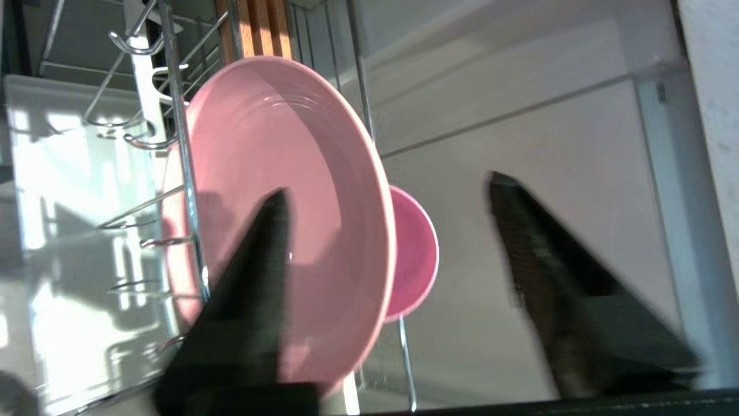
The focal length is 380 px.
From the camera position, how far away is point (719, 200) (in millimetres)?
248

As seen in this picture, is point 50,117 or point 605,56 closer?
point 605,56

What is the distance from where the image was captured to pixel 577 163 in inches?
12.50

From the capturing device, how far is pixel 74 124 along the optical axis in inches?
17.54

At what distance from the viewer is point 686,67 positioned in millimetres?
258

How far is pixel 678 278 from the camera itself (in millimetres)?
282

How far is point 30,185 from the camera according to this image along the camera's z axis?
1.349 feet

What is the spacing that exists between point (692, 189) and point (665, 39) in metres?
0.109

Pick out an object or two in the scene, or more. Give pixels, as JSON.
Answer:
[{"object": "pink plate", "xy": [308, 177]}, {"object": "small pink bowl", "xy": [413, 253]}]

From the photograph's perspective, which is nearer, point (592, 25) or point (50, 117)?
point (592, 25)

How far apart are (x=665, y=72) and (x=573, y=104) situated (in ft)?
0.211

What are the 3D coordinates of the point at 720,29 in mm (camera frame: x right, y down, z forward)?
(226, -116, 239)

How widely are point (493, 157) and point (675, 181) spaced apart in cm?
14.6

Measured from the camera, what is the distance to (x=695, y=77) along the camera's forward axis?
0.818 feet

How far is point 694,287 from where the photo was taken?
0.907 ft

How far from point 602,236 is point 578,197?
3.8 centimetres

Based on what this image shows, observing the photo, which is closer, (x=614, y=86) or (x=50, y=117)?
(x=614, y=86)

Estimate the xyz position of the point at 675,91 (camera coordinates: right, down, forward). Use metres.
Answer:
(0.219, -0.086, 0.265)
